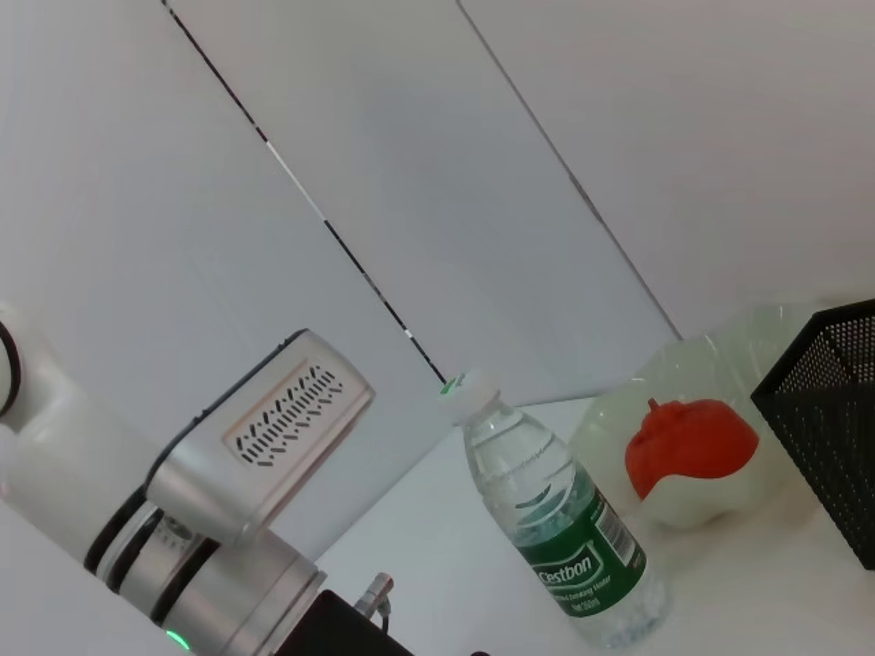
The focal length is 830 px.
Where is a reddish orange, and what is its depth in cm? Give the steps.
Location: (691, 443)
Endpoints: (624, 455), (746, 422)
Size in the image = sqrt((746 - 624)^2 + (455 - 422)^2) = 126 px
Physical size: about 8.1 cm
Depth = focal length * physical size / size in the image = 830 * 8.1 / 126 = 53.4 cm
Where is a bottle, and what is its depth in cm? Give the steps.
Location: (554, 525)
Endpoints: (508, 538), (591, 477)
Size in the image = sqrt((591 - 508)^2 + (538 - 477)^2) = 103 px
Physical size: about 5.8 cm
Depth = focal length * physical size / size in the image = 830 * 5.8 / 103 = 46.7 cm
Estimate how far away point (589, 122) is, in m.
0.629
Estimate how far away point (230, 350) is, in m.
0.940
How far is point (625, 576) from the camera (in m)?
0.464
